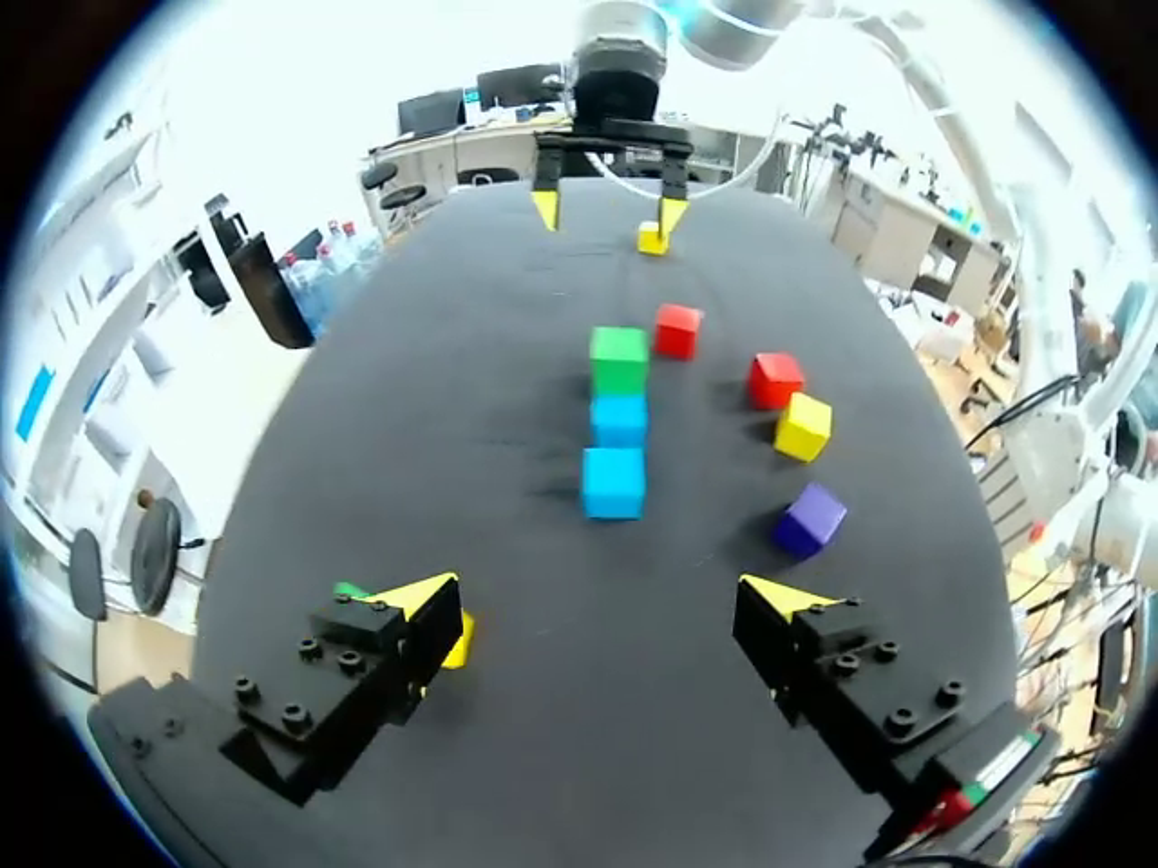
Is more or less of the yellow cube seen at x=806, y=424 found on the photo's left half than on its right half? Less.
Which half, top or bottom, does the yellow cube seen at x=806, y=424 occupy after the frame is given a three-quarter turn clockwise? Top.
